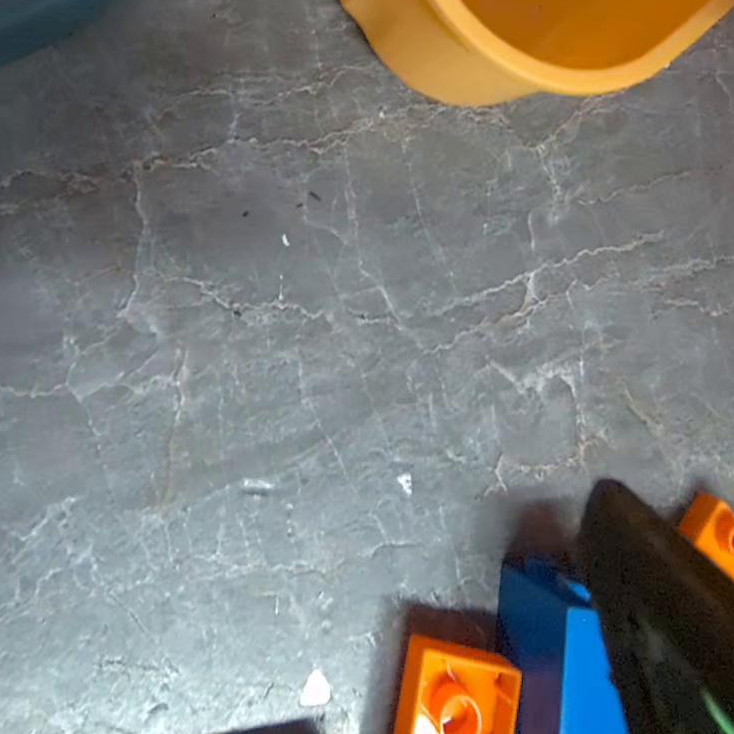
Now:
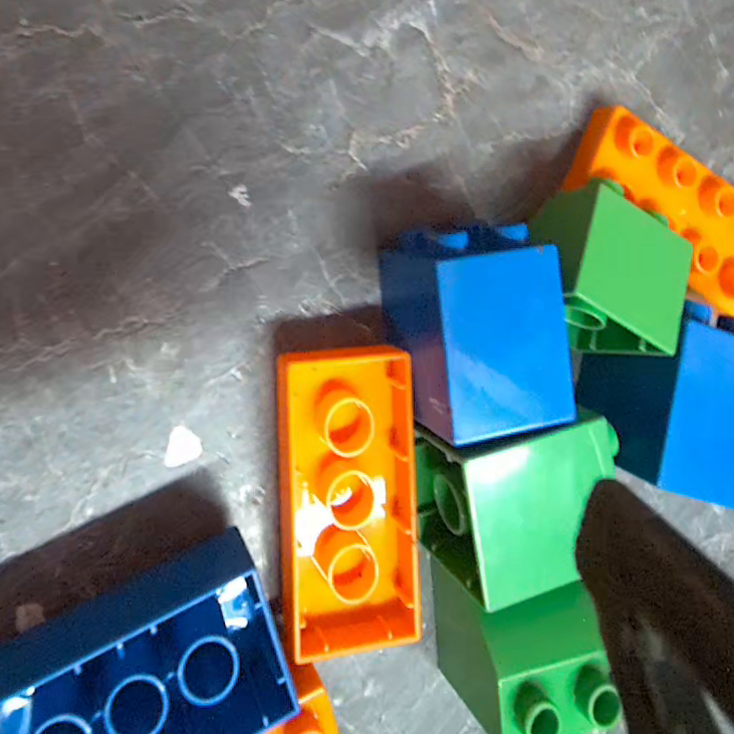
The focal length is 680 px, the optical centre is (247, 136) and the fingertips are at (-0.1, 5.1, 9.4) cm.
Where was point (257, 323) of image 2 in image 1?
[395, 598]
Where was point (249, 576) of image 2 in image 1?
out of view
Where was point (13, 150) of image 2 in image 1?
[250, 395]
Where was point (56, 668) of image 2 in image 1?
out of view
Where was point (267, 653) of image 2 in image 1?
out of view
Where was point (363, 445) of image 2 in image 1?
out of view
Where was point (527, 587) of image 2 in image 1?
out of view
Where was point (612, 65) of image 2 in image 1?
[718, 458]
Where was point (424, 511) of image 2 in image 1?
out of view
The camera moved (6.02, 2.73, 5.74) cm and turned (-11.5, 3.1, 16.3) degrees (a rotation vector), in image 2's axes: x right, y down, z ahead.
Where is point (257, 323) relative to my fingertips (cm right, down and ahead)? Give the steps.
Same point in image 1: (395, 598)
Lens distortion: small
Without the rotation = (395, 598) rotated by (11.5, -3.1, -16.3) degrees = (437, 371)
Disparity in x = 437 - 257 = 180 px
Pixels from centre = 437 - 247 = 190 px
Depth = (focal length · move right - pixels from centre · move ahead) / disparity = (680 · 6.02 - 190 · 5.74) / 180 = (4093.6 - 1090.6) / 180 = 3003 / 180 = 16.7 cm
Right of the camera ≈ 0.3 cm
Down from the camera ≈ 4.3 cm
From the fingertips = (right, down, depth) - fingertips = (0.3, 4.3, 16.7) - (-0.1, 5.1, 9.4) = (0.4, -0.8, 7.3) cm
Would closing now pinch that exact spot? no
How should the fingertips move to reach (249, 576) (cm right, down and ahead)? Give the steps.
Same point in image 1: out of view, so can't triangulate
Depth ≈ 15.0 cm
Right of the camera ≈ 0.1 cm
Down from the camera ≈ 9.1 cm
From the fingertips = (right, down, depth) - fingertips = (0.1, 9.1, 15.0) - (-0.1, 5.1, 9.4) = (0.2, 4.0, 5.6) cm
Would closing now pinch that exact spot? no
